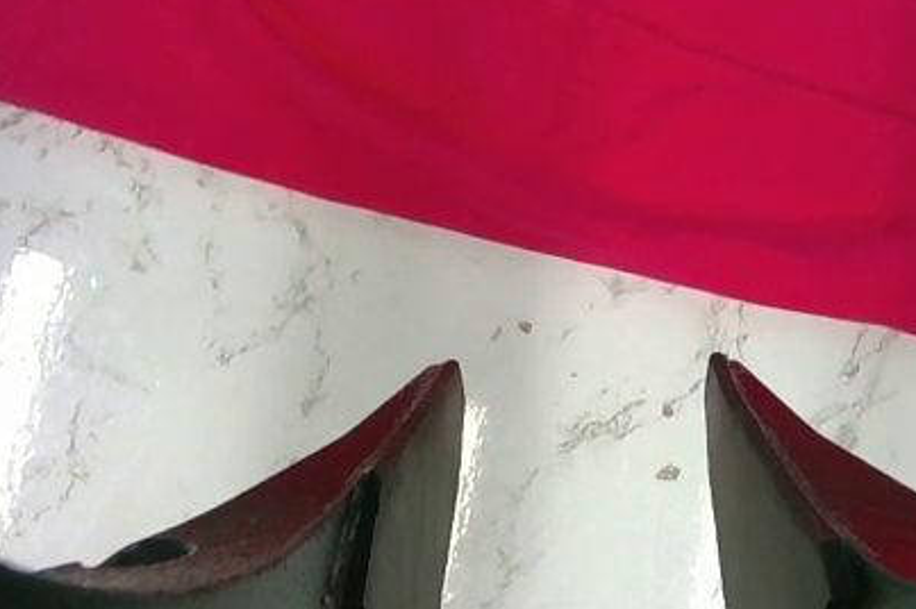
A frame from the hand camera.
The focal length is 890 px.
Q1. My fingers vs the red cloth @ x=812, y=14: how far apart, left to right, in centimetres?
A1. It comes to 10.2 cm to the right.

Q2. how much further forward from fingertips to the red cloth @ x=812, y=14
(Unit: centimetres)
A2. Close to 26.1 cm.

